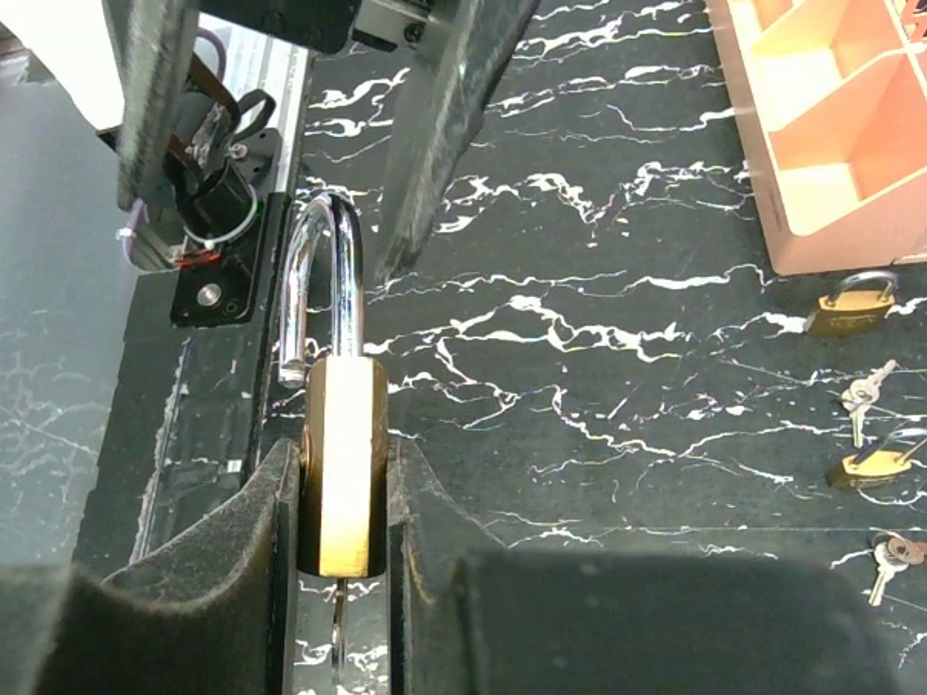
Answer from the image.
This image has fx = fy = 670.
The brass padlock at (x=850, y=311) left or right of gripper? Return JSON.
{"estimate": "right"}

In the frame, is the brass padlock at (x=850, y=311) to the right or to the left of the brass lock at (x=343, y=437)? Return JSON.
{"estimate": "right"}

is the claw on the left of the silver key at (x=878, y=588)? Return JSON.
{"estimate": true}

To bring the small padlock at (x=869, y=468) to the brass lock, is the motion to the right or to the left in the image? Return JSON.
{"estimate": "left"}

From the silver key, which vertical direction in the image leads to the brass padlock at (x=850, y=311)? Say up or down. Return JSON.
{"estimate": "up"}

